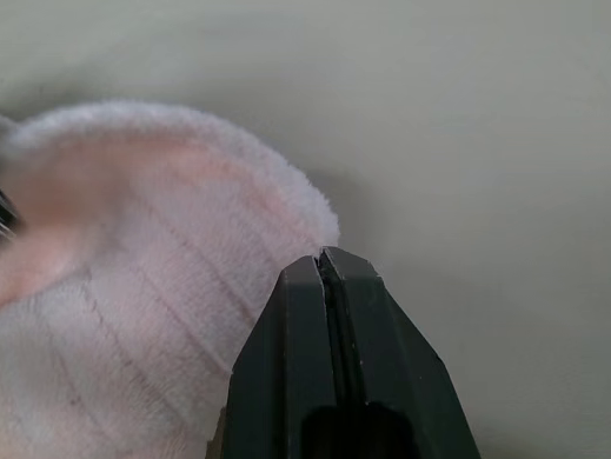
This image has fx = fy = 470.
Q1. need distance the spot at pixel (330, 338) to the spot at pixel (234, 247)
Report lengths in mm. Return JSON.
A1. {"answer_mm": 39}

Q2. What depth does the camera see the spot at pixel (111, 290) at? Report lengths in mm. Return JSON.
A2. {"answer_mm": 96}

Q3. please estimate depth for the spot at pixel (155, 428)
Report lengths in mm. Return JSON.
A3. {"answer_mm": 83}

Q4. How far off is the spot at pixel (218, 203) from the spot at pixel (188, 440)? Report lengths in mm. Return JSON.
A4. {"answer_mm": 50}

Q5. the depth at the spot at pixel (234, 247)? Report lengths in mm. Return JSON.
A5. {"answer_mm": 99}

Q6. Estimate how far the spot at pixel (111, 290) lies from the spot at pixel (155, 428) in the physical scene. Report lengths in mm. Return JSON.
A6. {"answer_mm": 31}

